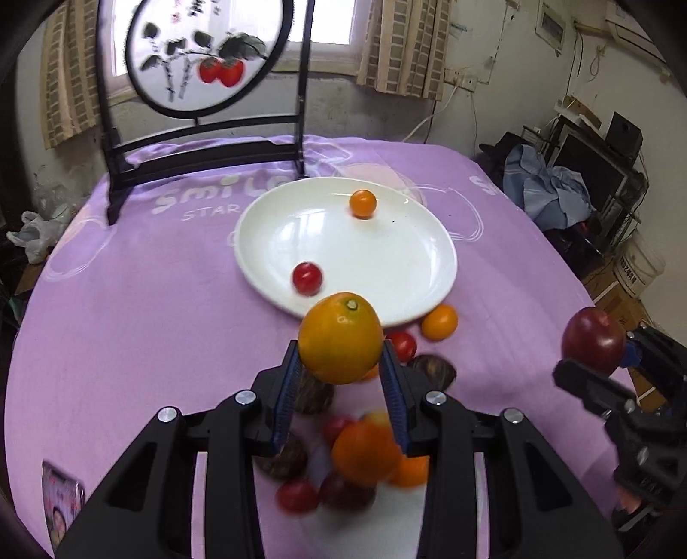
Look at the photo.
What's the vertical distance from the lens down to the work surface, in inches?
It's 8.7 inches up.

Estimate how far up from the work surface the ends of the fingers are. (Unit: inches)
The tips are 3.8 inches up.

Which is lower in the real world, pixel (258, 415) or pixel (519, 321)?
Pixel (519, 321) is lower.

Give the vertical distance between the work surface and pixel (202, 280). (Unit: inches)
It's 0.0 inches up.

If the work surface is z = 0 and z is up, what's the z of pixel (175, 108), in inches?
Its height is 5.2 inches.

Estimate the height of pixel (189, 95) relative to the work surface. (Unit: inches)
Its height is 6.0 inches.

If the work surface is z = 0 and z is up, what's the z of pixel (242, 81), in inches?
It's 6.5 inches up.

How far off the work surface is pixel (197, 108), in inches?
It's 5.0 inches up.

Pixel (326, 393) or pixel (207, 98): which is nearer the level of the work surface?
It's pixel (326, 393).

